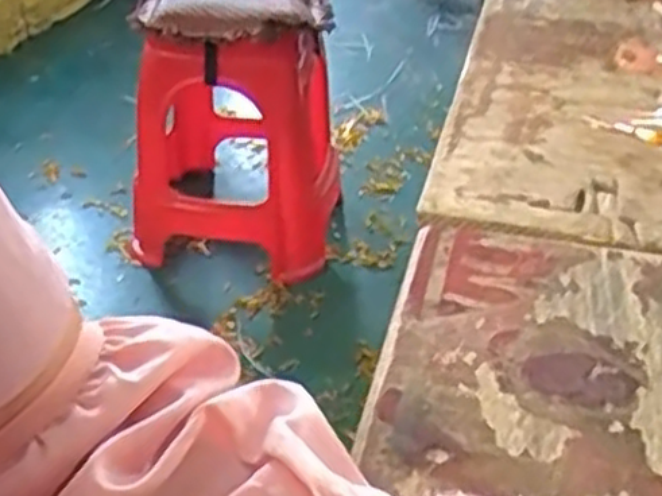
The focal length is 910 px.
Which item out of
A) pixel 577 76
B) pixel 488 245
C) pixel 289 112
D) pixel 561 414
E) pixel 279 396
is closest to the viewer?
pixel 279 396

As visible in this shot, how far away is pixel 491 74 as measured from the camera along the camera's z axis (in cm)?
72.8

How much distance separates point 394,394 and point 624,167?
273 mm

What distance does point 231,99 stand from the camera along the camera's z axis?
95.90 inches

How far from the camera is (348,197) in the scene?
202.8 cm

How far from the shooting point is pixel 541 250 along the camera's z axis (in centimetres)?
51.0

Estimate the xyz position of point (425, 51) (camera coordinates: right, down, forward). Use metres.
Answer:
(0.294, -0.612, 2.853)

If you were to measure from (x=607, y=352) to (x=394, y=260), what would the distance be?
1398 mm

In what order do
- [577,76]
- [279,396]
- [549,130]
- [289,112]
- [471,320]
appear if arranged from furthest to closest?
1. [289,112]
2. [577,76]
3. [549,130]
4. [471,320]
5. [279,396]

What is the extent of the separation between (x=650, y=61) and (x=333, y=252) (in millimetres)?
1239

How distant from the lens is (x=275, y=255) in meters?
1.812

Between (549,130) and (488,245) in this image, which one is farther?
(549,130)

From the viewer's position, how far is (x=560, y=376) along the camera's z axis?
42.4cm

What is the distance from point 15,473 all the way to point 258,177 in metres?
1.911

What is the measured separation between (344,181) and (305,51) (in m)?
0.451

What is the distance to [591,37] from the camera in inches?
31.35

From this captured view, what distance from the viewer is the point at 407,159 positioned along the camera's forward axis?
223.6 cm

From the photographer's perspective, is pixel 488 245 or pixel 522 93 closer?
pixel 488 245

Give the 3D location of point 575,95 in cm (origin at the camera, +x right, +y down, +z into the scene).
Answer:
(18.2, -11.5, 68.8)

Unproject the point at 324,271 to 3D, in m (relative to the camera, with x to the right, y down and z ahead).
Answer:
(-0.014, 0.048, 1.837)

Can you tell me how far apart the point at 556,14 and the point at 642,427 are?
538 millimetres

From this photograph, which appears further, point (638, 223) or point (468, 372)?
point (638, 223)

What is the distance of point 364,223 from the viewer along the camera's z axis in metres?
1.958
